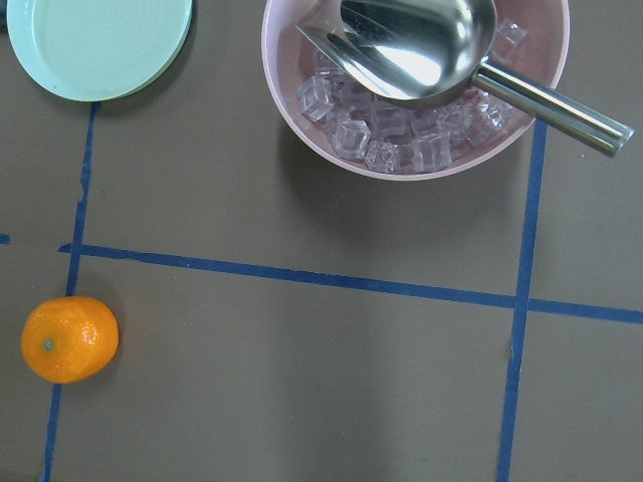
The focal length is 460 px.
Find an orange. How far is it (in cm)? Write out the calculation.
Pixel: (70, 333)
Opposite edges: (69, 297), (69, 382)
Span in the image = 382 - 297 = 85 px
Actual span ~ 7.0 cm
Distance = focal length * actual span / span in the image = 460 * 7.0 / 85 = 37.9 cm
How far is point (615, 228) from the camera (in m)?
0.372
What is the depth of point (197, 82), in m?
0.429
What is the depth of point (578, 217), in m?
0.376
